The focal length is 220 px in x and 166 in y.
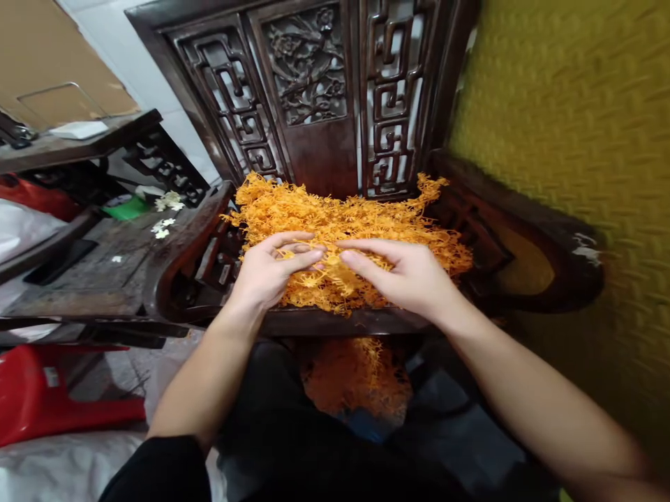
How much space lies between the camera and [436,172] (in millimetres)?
598

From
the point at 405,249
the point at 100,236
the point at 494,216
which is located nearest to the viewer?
the point at 405,249

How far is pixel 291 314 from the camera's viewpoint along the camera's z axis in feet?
1.740

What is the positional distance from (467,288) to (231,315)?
19.90 inches

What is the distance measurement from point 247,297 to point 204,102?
1.972 ft

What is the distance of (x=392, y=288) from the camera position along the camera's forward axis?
0.211 meters

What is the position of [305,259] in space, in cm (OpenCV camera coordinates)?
(-3.8, 1.4, 26.9)

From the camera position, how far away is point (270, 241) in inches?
10.59

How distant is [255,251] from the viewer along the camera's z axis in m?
0.261

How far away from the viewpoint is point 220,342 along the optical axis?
0.233 meters

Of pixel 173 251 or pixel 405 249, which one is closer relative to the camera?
pixel 405 249

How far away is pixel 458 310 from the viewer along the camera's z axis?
0.214 m

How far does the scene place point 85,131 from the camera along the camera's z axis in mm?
322

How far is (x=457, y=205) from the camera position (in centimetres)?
54.3

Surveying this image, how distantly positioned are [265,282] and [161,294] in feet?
0.747

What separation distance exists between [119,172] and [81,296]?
1.589 feet

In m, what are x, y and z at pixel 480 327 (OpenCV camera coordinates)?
(0.127, 0.090, 0.215)

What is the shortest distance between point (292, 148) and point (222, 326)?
1.895 ft

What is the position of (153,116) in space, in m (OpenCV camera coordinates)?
(-0.399, -0.391, 0.433)

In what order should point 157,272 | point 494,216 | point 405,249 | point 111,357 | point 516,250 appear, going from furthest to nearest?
point 111,357
point 516,250
point 494,216
point 157,272
point 405,249

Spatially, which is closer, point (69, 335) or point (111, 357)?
point (69, 335)

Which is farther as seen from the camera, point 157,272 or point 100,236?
point 100,236

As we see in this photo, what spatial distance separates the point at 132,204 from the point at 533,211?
0.952 metres
